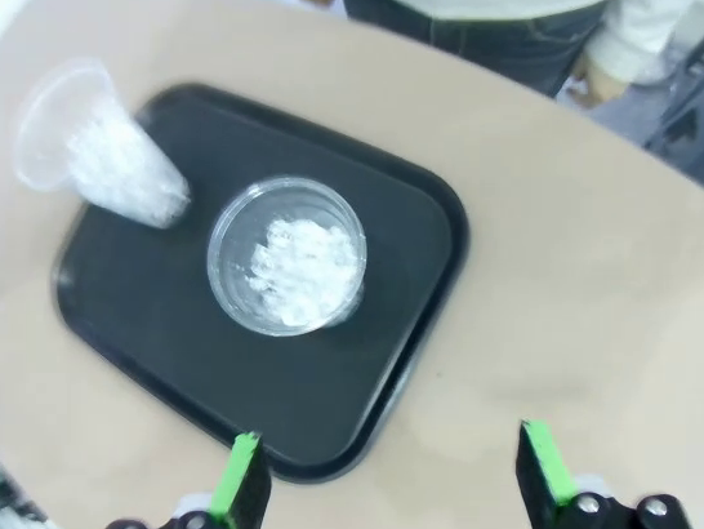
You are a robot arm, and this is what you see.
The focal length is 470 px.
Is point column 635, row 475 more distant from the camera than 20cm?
yes
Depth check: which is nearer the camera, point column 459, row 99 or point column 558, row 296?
point column 558, row 296
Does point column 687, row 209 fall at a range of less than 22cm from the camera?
no
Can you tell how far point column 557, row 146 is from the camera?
35.5cm
